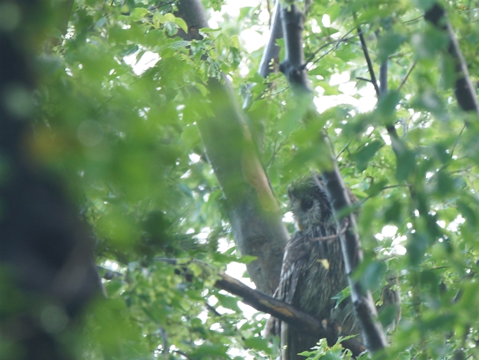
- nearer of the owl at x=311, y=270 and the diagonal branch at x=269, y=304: the diagonal branch
